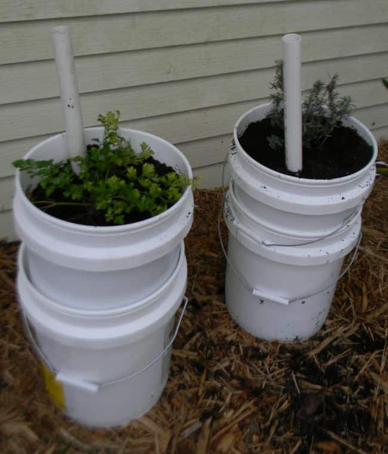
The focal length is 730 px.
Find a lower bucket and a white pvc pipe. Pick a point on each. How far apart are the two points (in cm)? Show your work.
Lower bucket: pixel (105, 349), depth ≈ 135.1 cm
White pvc pipe: pixel (69, 92), depth ≈ 131.1 cm
Difference in the image plane ≈ 47.1 cm
Depth difference = 135.1 − 131.1 = 4.0 cm
Distance = √(difference in the image plane² + depth difference²) = √(47.1² + 4.0²) = 47.3 cm
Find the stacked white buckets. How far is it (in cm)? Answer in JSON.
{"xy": [102, 295], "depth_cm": 128.5}
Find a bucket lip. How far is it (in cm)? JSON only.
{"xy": [105, 227], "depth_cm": 118.9}
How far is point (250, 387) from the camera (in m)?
1.673
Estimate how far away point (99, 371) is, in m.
1.395
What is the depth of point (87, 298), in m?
1.289
